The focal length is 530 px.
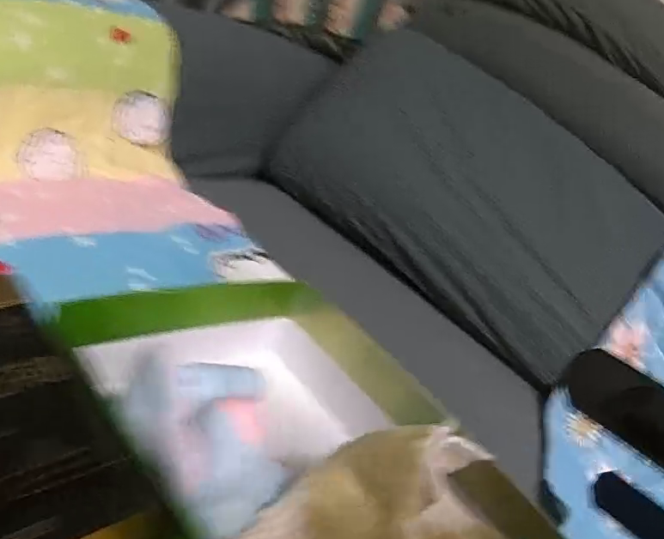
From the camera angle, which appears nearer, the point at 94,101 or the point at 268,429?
the point at 268,429

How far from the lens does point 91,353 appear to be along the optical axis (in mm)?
273

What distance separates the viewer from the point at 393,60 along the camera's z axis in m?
0.794

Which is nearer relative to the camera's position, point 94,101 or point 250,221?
point 94,101

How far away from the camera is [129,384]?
203mm

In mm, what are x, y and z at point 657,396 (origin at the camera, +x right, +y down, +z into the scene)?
(74, 24, 101)

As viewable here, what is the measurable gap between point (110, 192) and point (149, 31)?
22.8 cm

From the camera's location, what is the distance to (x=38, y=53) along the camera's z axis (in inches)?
18.30

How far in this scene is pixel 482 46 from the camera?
2.729ft

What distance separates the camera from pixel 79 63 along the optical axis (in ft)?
1.671

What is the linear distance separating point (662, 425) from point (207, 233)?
0.490 m

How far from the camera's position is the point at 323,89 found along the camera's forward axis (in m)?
0.817

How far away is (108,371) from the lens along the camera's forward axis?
0.920 feet

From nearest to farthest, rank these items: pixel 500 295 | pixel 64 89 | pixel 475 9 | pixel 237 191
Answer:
pixel 64 89 < pixel 500 295 < pixel 237 191 < pixel 475 9

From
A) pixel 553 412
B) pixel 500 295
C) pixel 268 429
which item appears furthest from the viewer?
pixel 500 295

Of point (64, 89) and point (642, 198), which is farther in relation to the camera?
point (642, 198)

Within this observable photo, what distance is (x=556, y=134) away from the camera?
2.390ft

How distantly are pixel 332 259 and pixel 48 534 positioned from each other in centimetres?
55.8

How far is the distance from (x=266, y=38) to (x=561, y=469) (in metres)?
0.791

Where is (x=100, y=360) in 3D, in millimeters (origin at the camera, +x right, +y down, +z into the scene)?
(-132, 46, 276)

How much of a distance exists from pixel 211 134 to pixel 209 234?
10.30 inches

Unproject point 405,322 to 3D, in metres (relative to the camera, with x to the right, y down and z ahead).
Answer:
(0.086, 0.061, 0.614)

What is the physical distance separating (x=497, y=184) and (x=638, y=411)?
0.626 metres
